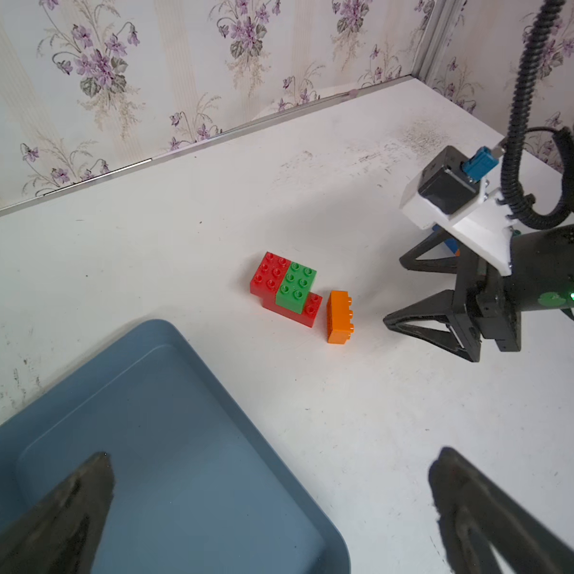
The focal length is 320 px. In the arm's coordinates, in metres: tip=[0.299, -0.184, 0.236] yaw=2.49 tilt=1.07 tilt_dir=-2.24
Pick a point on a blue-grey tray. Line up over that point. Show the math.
Blue-grey tray: at (211, 507)
Spot straight below the gripper: (266, 502)
Error right in the picture ≈ -0.048 m
Error up in the picture ≈ -0.004 m
Picture right, in the arm's axes = (cos(yaw), sin(yaw)) = (cos(2.49), sin(2.49)) = (-0.795, 0.606)
Picture up, in the arm's axes = (-sin(yaw), cos(yaw)) = (-0.606, -0.795)
Move = error right × picture right + error up × picture up = -0.048 × (-0.795, 0.606) + (-0.004) × (-0.606, -0.795) = (0.041, -0.026) m
Goal = tip + move = (0.299, -0.184) + (0.041, -0.026) = (0.340, -0.210) m
Length of the move = √(0.041² + (-0.026)²) = 0.049 m
Lined up before moving (within 0.02 m)? 0.049 ≥ 0.02, so no
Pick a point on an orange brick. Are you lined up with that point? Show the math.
Orange brick: at (339, 302)
Spot straight below the gripper: (266, 502)
Error right in the picture ≈ 0.079 m
Error up in the picture ≈ 0.176 m
Picture right, in the arm's axes = (cos(yaw), sin(yaw)) = (cos(2.49), sin(2.49)) = (-0.795, 0.606)
Picture up, in the arm's axes = (-sin(yaw), cos(yaw)) = (-0.606, -0.795)
Move = error right × picture right + error up × picture up = 0.079 × (-0.795, 0.606) + 0.176 × (-0.606, -0.795) = (-0.169, -0.092) m
Goal = tip + move = (0.299, -0.184) + (-0.169, -0.092) = (0.130, -0.276) m
Length of the move = √((-0.169)² + (-0.092)²) = 0.192 m
Lined up (within 0.02 m)? 0.192 ≥ 0.02, so no
